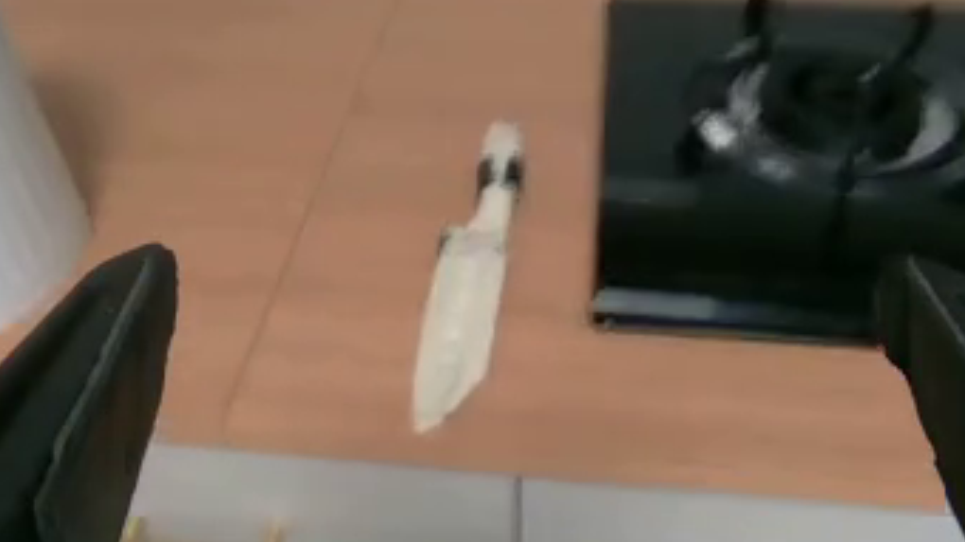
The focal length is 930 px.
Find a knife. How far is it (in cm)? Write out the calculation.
Location: (464, 319)
Edges: (433, 272), (503, 284)
Span in pixels = √((503 - 433)² + (284 - 272)²) = 71 px
True span ≈ 4.3 cm
Depth = focal length × true span / span in pixels = 930 × 4.3 / 71 = 56.3 cm
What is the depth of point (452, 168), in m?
0.641
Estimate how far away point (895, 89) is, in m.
0.652
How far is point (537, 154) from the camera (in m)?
0.645
